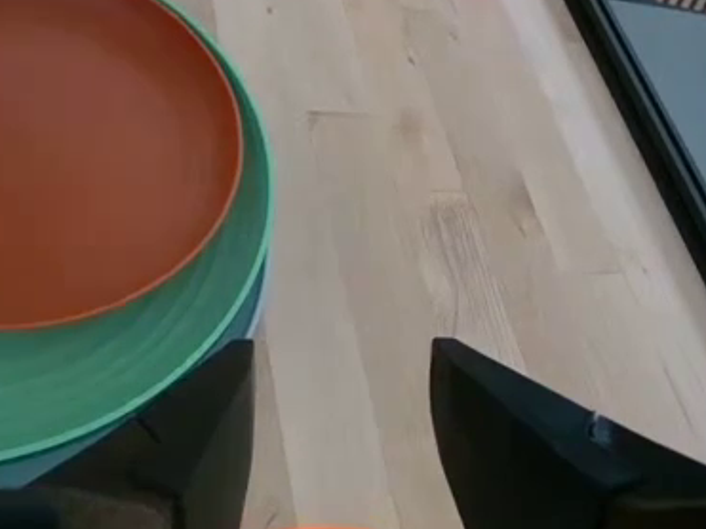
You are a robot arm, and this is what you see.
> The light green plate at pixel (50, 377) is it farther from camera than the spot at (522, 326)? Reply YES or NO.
NO.
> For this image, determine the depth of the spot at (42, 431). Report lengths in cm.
Maybe 18.8 cm.
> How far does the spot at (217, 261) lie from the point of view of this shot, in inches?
Its depth is about 9.8 in.
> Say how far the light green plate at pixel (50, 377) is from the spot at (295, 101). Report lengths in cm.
21.9 cm
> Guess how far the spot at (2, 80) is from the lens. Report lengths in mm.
It's roughly 247 mm from the lens.
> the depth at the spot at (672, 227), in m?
Roughly 0.439 m from the viewpoint.
